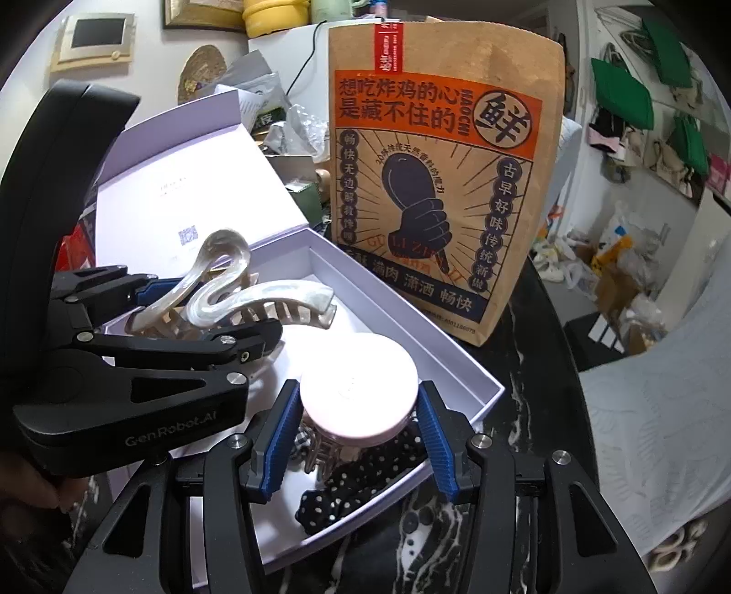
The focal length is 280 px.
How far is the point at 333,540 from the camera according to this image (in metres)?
0.116

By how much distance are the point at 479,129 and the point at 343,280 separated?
0.525ft

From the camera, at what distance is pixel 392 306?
19.4 cm

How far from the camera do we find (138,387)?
0.065 metres

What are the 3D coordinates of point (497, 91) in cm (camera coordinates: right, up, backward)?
(7.3, 11.8, -10.2)

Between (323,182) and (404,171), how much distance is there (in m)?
0.207

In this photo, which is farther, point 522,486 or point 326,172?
point 326,172

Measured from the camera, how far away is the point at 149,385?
6.8 centimetres

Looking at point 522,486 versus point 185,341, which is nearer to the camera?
point 522,486

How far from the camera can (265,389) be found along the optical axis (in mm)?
199

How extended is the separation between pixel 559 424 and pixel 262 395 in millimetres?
231

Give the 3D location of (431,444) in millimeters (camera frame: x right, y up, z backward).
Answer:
(26, -48, -91)

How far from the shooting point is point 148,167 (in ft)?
0.803

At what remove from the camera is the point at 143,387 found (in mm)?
66

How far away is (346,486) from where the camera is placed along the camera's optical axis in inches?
5.04

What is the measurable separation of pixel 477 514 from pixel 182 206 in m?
0.322

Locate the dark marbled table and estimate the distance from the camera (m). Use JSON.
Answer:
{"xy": [525, 365], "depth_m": 0.206}

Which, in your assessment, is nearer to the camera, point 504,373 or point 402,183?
point 402,183

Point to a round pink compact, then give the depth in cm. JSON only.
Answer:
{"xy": [359, 392], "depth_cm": 10.9}
